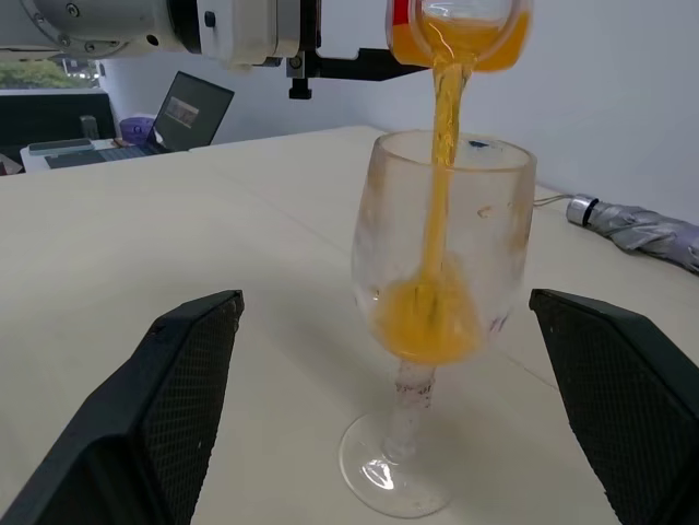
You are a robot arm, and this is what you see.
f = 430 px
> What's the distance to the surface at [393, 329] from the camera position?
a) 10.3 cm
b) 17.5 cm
b
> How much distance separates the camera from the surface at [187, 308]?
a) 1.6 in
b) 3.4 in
b
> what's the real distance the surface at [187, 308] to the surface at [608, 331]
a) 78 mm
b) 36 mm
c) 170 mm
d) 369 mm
a
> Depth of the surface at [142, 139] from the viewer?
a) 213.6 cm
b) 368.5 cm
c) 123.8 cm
c
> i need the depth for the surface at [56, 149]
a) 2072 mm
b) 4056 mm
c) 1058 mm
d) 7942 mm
c
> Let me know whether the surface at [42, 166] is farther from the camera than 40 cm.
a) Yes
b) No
a
